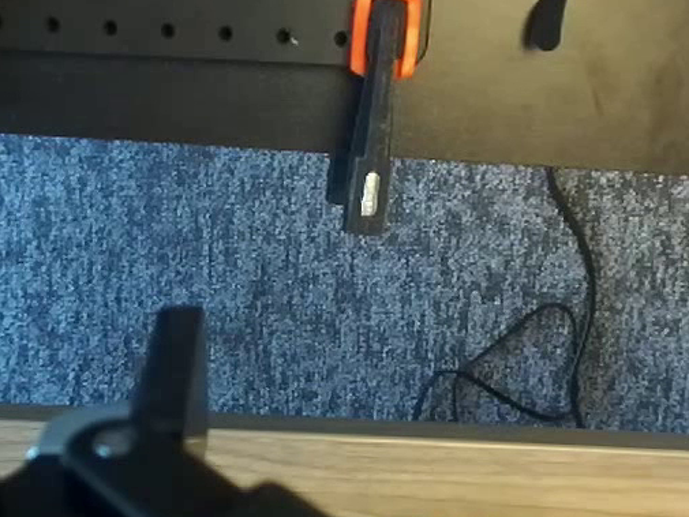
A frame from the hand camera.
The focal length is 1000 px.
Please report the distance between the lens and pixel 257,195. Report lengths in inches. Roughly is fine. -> 47 inches from the camera.
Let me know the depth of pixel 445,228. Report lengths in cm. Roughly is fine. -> It's roughly 122 centimeters from the lens.
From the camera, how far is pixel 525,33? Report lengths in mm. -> That's 453 millimeters.
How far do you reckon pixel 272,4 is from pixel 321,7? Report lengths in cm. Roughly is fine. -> Roughly 2 centimeters.
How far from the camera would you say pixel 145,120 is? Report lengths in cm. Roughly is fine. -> 45 centimeters from the camera.
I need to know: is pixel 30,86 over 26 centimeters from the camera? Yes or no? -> yes
